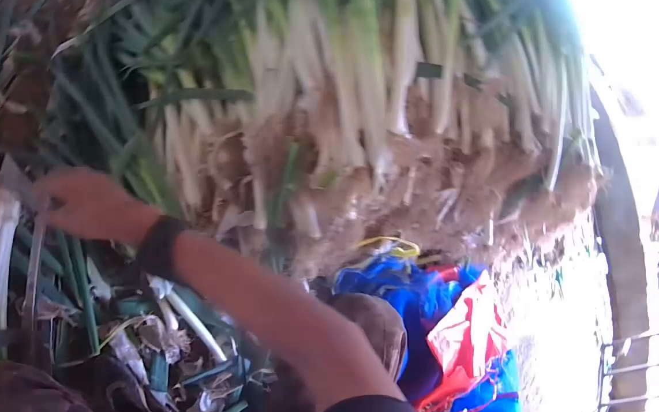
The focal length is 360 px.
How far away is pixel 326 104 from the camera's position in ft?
2.096

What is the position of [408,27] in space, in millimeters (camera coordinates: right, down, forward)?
(163, -338, 613)

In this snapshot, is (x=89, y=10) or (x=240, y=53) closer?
(x=240, y=53)

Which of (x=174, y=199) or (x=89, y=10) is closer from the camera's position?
(x=174, y=199)

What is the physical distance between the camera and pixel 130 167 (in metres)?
0.676

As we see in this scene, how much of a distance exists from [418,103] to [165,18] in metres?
0.627

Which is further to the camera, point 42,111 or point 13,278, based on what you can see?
point 42,111

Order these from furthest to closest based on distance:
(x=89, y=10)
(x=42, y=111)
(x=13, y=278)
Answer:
(x=89, y=10), (x=42, y=111), (x=13, y=278)

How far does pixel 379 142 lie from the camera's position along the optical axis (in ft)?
1.967

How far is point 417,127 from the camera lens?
67.6cm

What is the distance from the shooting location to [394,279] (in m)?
0.899

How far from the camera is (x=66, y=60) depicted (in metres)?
0.740

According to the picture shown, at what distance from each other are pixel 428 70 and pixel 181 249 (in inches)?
22.25

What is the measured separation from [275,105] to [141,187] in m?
0.342

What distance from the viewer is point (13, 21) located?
27.09 inches

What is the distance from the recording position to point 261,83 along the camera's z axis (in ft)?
2.179

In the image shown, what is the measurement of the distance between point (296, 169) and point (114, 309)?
0.522 meters

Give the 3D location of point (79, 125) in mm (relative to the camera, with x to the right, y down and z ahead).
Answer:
(-615, -195, 706)

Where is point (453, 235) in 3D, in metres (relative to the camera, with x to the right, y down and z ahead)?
(0.304, 0.073, 0.832)

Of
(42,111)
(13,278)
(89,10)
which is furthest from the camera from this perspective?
(89,10)

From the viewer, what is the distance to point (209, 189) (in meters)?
0.685

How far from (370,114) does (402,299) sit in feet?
1.574

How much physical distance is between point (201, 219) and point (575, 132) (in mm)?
855
